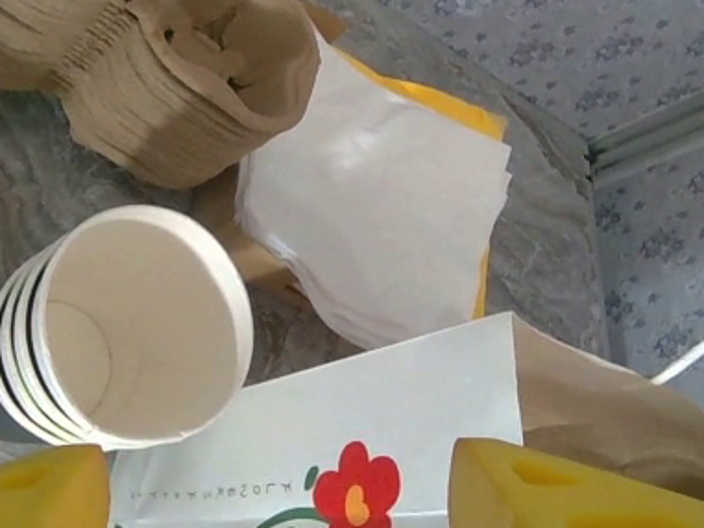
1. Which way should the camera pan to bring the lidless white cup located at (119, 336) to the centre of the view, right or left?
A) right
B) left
B
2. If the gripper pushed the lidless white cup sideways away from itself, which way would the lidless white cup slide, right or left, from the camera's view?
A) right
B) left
B
